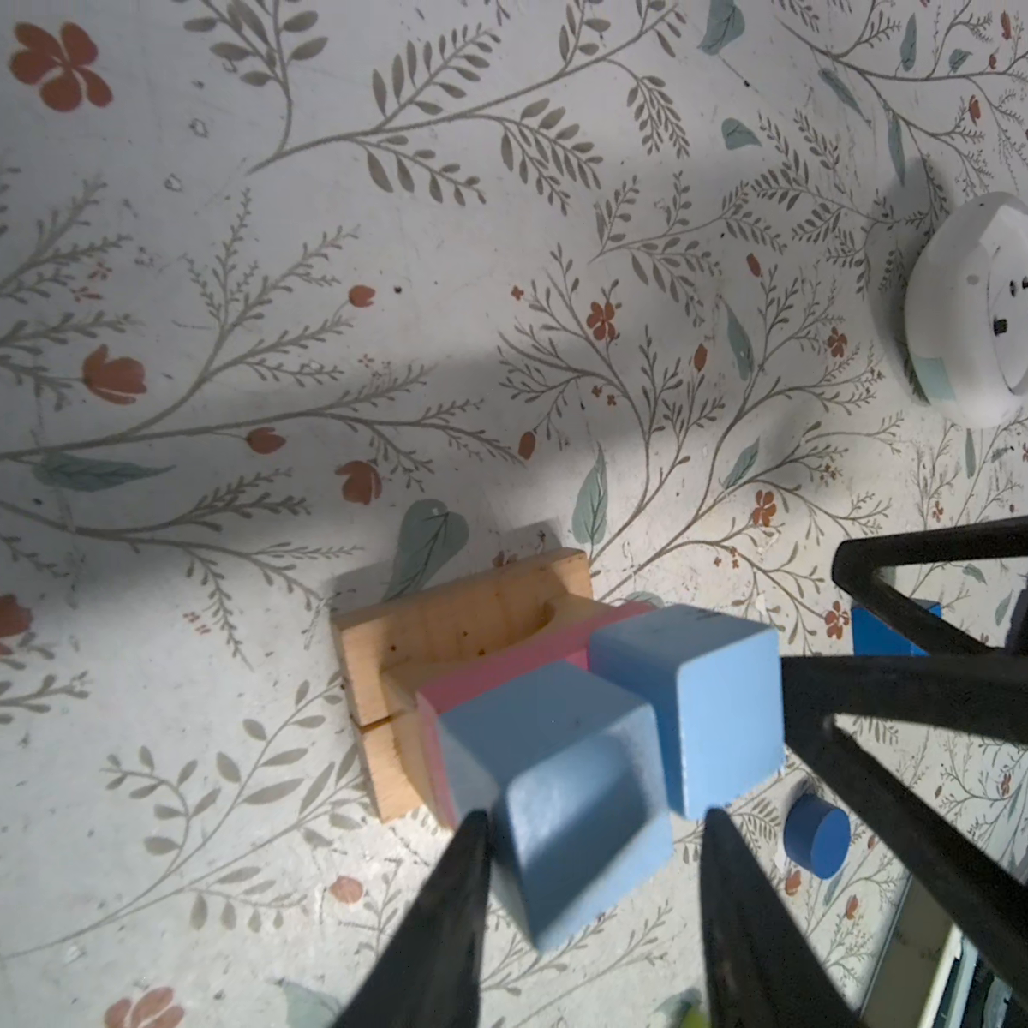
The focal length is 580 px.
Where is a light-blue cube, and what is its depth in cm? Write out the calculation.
Location: (551, 747)
Endpoints: (495, 832), (659, 750)
Size in the image = sqrt((659 - 495)^2 + (832 - 750)^2) = 183 px
Real size: about 3.1 cm
Depth = focal length * real size / size in the image = 580 * 3.1 / 183 = 9.8 cm
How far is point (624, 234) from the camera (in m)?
0.21
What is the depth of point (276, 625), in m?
0.15
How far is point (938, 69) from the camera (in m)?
0.33
